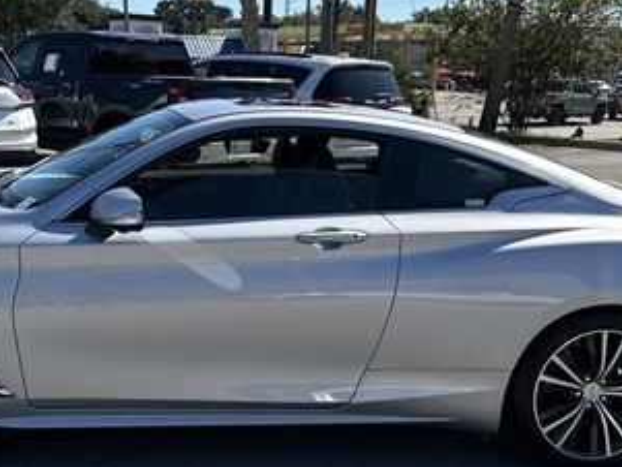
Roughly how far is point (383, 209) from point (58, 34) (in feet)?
34.2

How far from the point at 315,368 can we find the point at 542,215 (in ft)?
3.79

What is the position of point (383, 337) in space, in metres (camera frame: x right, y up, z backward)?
(0.28, -0.42, -4.08)

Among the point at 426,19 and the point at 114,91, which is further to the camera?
the point at 426,19

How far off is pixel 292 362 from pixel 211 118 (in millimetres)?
1066

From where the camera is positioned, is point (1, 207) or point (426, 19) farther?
point (426, 19)

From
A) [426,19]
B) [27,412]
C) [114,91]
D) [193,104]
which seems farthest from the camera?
[426,19]

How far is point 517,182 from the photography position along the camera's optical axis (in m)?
4.41

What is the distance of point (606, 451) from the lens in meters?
4.41

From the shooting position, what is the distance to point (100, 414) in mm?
3898

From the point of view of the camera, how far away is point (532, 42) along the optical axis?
24611 millimetres

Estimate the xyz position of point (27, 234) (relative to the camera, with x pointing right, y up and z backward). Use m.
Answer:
(-1.09, 0.00, -3.78)

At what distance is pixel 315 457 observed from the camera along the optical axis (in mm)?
4314

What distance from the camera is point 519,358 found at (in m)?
4.25

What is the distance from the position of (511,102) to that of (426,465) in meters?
21.7

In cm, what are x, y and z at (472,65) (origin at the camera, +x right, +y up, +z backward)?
(396, 418, -2603)

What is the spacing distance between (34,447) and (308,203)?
155 cm

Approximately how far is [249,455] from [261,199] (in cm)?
110

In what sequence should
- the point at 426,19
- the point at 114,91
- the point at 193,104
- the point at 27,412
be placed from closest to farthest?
the point at 27,412
the point at 193,104
the point at 114,91
the point at 426,19

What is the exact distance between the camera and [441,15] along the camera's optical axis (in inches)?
1046

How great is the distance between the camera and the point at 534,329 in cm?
422

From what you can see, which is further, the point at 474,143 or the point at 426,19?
the point at 426,19

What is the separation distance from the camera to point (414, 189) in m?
4.27
